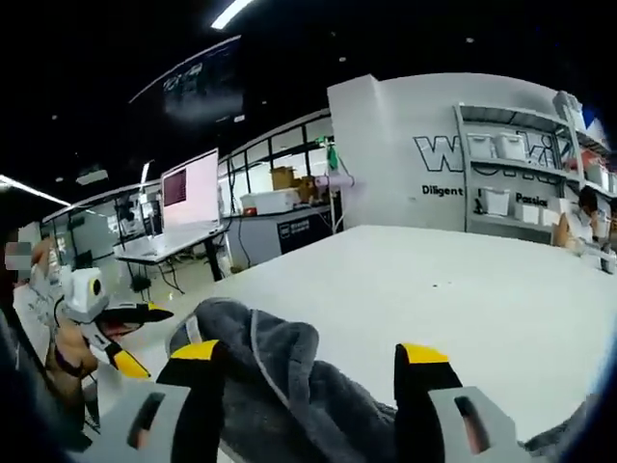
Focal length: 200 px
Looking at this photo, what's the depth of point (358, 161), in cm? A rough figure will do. 242 cm, roughly.
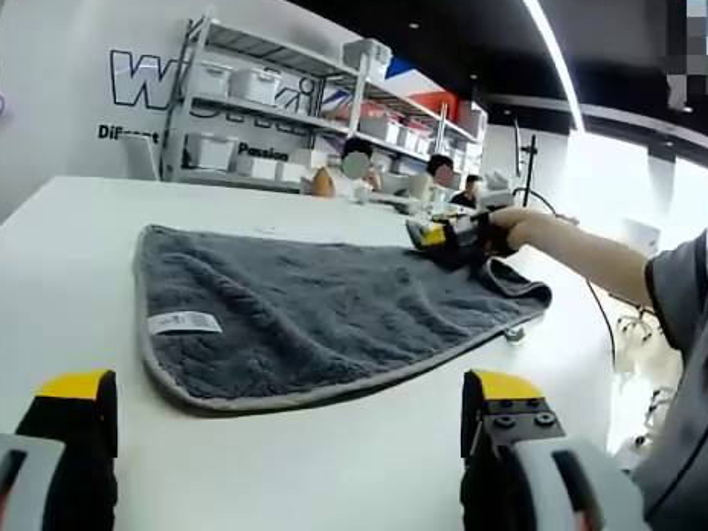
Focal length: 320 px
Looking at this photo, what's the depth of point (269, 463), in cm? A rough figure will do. 13 cm, roughly.
